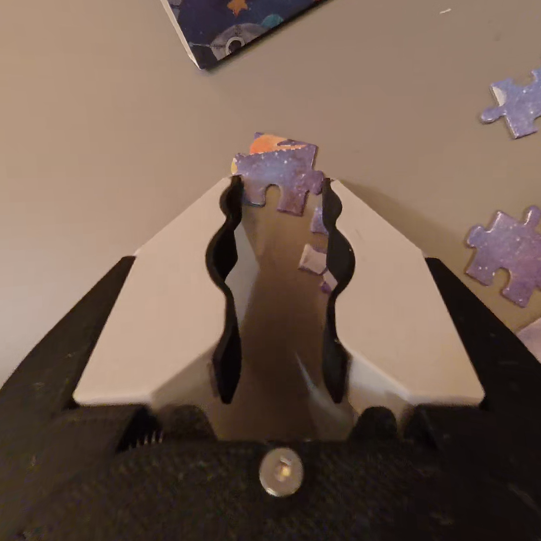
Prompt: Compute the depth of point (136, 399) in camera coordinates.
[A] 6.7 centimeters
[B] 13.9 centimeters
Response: [A] 6.7 centimeters

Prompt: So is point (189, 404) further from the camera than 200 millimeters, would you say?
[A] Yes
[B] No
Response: [B] No

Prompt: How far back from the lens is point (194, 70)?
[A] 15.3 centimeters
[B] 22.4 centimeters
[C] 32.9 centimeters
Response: [A] 15.3 centimeters

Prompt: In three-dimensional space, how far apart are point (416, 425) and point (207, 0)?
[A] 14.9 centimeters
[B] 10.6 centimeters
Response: [A] 14.9 centimeters

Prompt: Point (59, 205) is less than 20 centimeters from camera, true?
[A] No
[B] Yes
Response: [B] Yes

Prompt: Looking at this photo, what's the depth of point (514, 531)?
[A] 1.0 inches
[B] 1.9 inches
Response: [B] 1.9 inches

